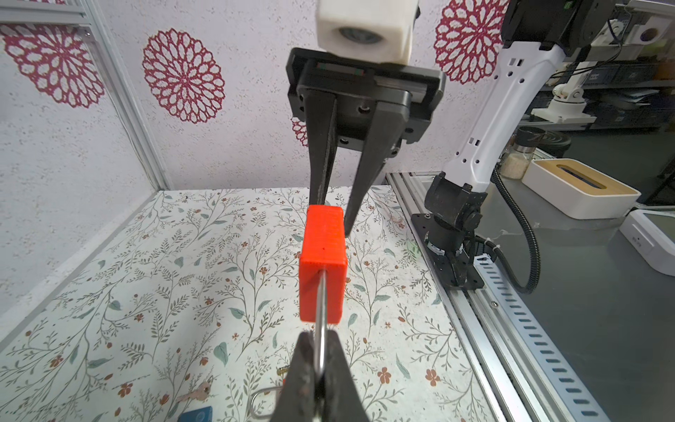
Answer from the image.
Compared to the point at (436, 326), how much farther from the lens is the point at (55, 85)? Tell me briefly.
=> That's about 12.2 cm.
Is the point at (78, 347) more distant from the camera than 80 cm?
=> No.
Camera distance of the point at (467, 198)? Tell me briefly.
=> Roughly 38.0 cm from the viewpoint.
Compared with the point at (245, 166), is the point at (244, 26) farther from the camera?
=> No.
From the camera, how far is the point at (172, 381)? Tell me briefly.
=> The point at (172, 381) sits about 32.5 cm away.
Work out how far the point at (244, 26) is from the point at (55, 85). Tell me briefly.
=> About 41.6 cm, straight-line.
